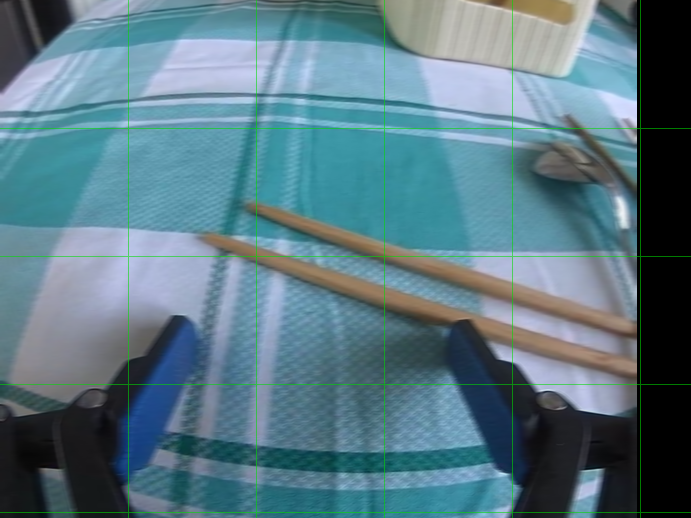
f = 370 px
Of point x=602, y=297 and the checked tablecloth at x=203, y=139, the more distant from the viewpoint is the checked tablecloth at x=203, y=139.
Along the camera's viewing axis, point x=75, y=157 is 7 inches out.
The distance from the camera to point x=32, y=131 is 7 inches.
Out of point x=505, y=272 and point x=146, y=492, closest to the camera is point x=146, y=492.
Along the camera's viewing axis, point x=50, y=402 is 4 inches out.
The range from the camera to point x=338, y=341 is 5 inches.
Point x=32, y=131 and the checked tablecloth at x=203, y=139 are 5 inches apart.
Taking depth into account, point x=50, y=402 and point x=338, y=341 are 4 inches apart.
